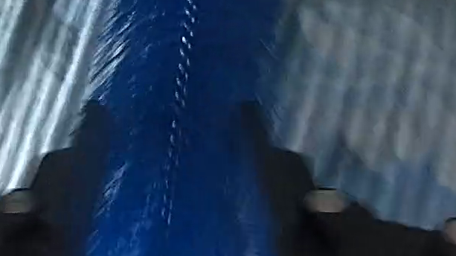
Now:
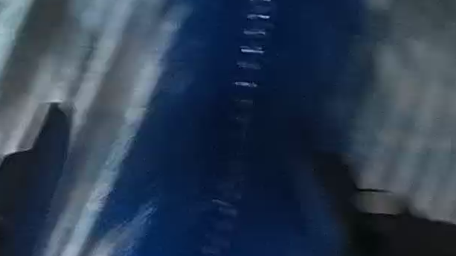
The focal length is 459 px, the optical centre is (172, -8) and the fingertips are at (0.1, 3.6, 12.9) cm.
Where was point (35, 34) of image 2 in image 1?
[26, 33]
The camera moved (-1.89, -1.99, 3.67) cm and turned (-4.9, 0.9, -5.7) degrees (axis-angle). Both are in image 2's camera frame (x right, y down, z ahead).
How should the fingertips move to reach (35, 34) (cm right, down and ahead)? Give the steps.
Match in image 1: (26, 33)
Lens distortion: small
With the camera's turn undone = (26, 33) rotated by (4.9, -0.9, 5.7) degrees = (17, -21)
Shift in y = -21 - 34 = -55 px
Pixels from centre = -21 - (-8) = -13 px
Depth = (focal length × move down - pixels from centre × move ahead) / shift = (459 × (-1.99) - (-13) × 3.67) / (-55) = (-913.41 - (-47.71)) / (-55) = -865.7 / (-55) = 15.7 cm
Right of the camera = (x - centre x) × depth / focal length = (35 - 172) × 15.7 / 459 = -4.7 cm
Down from the camera = (y - centre y) × depth / focal length = (34 - (-8)) × 15.7 / 459 = 1.4 cm
From the fingertips = (right, down, depth) - fingertips = (-4.7, 1.4, 15.7) - (0.1, 3.6, 12.9) = (-4.8, -2.2, 2.8) cm
Is that point where the fingertips would close? no
